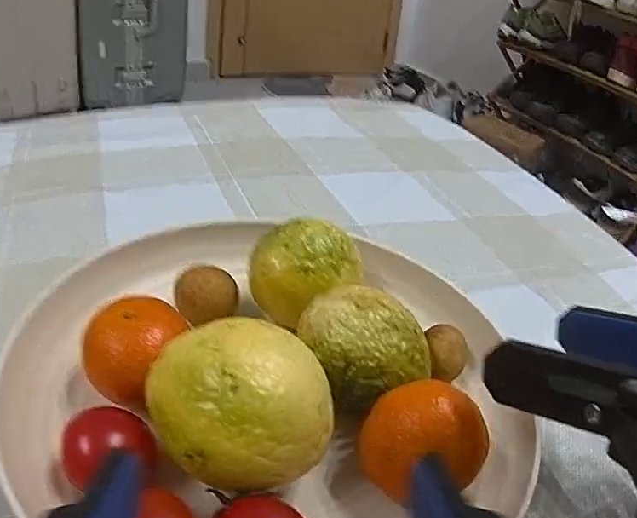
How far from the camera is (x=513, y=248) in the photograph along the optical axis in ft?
1.284

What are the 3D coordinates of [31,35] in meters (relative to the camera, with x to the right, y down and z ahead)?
(-0.954, -0.802, 1.487)

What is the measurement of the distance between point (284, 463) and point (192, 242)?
0.165 meters

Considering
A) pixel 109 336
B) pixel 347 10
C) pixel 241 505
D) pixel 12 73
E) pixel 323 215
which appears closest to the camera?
pixel 241 505

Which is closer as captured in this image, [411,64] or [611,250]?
[611,250]

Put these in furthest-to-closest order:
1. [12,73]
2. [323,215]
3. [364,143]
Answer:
[12,73] > [364,143] > [323,215]

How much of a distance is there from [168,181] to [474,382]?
0.912 ft

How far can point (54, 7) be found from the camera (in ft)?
4.828

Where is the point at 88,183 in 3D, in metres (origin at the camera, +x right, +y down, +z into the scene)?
(-0.182, -0.064, 0.387)

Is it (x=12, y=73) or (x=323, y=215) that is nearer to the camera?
(x=323, y=215)

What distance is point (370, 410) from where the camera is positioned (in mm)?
205

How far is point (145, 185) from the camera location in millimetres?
392

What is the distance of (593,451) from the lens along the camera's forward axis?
219 mm

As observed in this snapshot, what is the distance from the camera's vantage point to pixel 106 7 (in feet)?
4.842

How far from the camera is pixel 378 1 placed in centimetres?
232.7

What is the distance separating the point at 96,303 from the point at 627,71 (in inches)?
69.41

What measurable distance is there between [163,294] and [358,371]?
4.92 inches

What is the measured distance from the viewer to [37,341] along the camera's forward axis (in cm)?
20.9

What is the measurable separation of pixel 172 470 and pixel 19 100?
1.848m

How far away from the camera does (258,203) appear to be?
1.272 ft

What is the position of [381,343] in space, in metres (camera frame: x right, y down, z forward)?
(0.025, 0.032, 0.198)

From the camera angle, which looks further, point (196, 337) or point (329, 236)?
point (329, 236)

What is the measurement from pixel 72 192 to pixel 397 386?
30.0 cm
